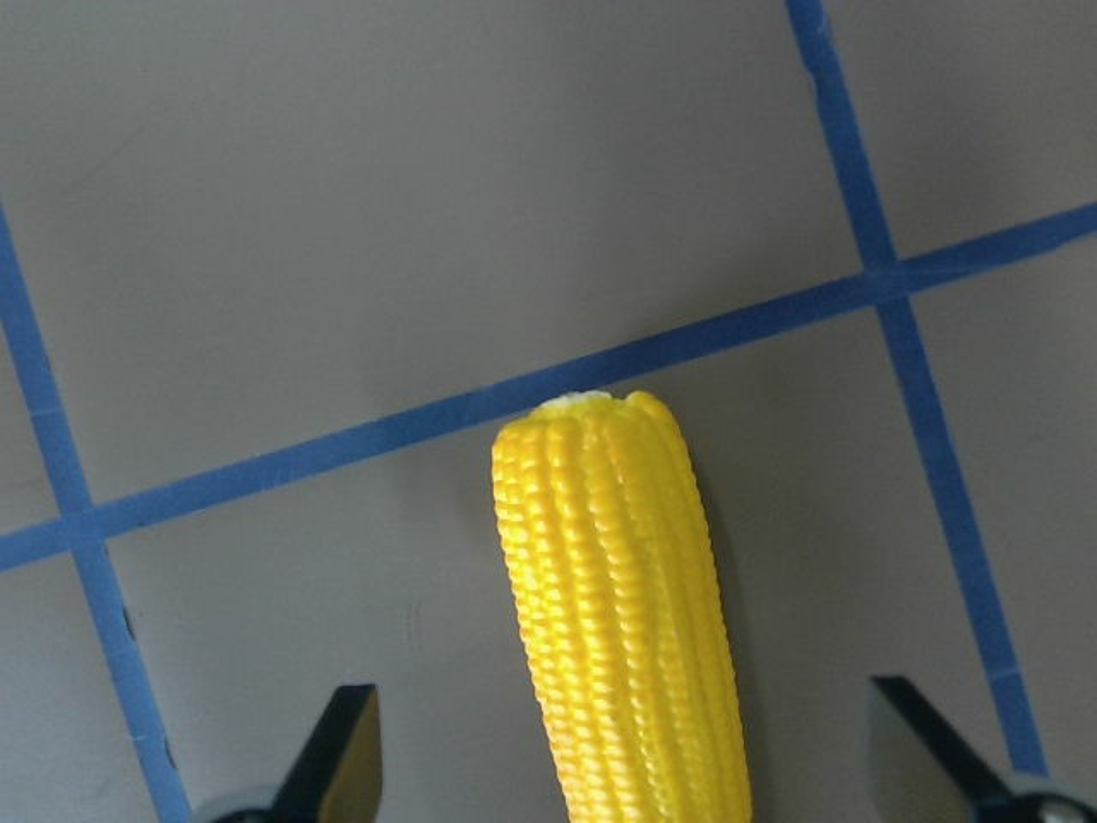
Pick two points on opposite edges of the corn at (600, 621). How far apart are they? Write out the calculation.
Actual size ~ 5.0 cm
Edge pixels: (522, 638), (718, 596)
Size in the image = sqrt((718 - 522)**2 + (638 - 596)**2) = 200 px
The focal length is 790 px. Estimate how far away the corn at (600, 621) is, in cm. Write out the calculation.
Depth = focal length * actual size / size in the image = 790 * 5.0 / 200 = 19.8 cm
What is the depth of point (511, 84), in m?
0.218
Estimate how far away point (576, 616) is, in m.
0.186
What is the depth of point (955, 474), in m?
0.223
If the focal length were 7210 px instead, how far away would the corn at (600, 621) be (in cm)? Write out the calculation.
Depth = focal length * actual size / size in the image = 7210 * 5.0 / 200 = 180.2 cm
